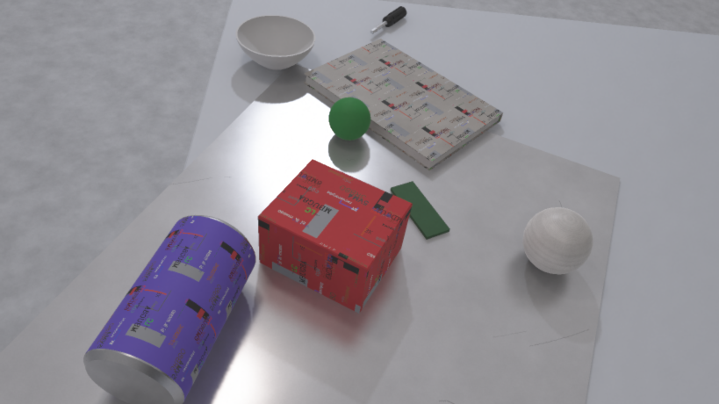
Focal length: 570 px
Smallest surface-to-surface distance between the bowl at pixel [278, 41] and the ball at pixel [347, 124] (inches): 3.3 in
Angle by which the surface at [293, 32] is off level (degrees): 56°
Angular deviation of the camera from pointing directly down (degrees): 44°
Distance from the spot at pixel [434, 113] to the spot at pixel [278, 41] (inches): 8.3 in
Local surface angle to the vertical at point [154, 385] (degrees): 1°
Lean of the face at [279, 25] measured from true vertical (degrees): 29°
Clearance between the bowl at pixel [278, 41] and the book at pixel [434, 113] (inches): 0.6 in
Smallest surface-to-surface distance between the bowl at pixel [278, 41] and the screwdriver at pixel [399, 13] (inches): 3.8 in
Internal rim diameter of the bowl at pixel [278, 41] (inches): 3.3 in
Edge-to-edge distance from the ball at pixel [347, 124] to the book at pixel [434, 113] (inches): 0.2 in
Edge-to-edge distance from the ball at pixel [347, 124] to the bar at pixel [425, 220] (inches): 2.6 in
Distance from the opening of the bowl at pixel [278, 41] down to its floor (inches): 1.3 in
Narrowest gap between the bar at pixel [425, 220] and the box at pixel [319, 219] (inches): 1.0 in
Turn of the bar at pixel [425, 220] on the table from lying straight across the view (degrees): 63°
